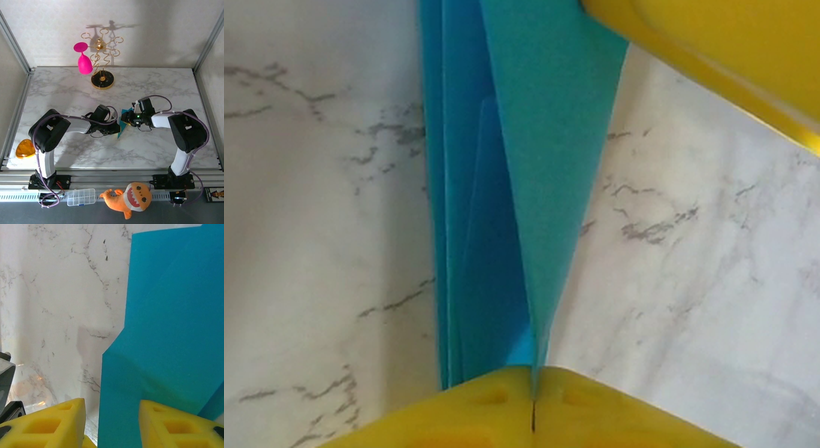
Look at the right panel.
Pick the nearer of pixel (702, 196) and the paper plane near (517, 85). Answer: the paper plane near (517, 85)
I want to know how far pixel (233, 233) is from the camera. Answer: roughly 2.4 inches
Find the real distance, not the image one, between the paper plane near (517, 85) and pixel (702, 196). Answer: roughly 2.9 inches
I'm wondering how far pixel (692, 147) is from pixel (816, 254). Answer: roughly 4.4 inches
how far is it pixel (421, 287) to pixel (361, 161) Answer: roughly 0.8 inches
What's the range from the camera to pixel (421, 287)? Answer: roughly 3.2 inches
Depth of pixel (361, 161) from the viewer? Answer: roughly 2.8 inches
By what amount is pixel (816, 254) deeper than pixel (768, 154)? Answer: roughly 2.0 inches
